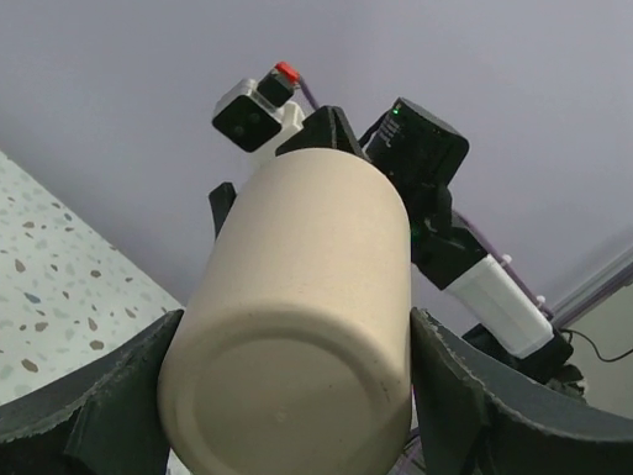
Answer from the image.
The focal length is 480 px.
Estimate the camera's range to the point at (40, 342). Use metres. It's roughly 0.580 m from the lens.
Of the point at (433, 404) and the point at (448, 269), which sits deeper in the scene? The point at (448, 269), it's more distant.
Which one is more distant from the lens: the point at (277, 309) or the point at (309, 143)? I think the point at (309, 143).
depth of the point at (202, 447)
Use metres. That's 0.110 m.
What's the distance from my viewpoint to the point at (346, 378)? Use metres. It's 0.103 m away.
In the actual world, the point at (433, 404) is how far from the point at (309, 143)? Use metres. I'd say 0.223 m.
